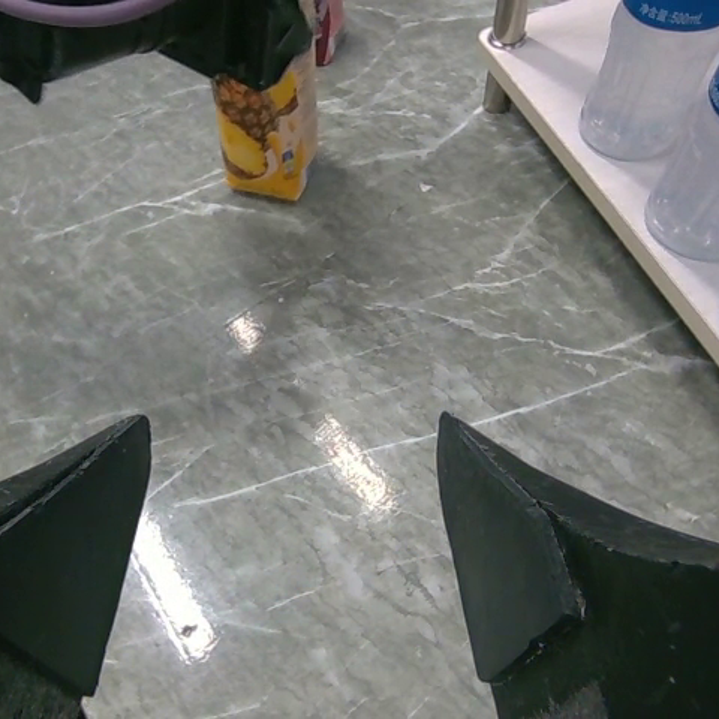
distance from camera to the pineapple carton near (267, 128) ... 17.2 in
the pineapple carton near (267, 128) left/right of gripper ... Left
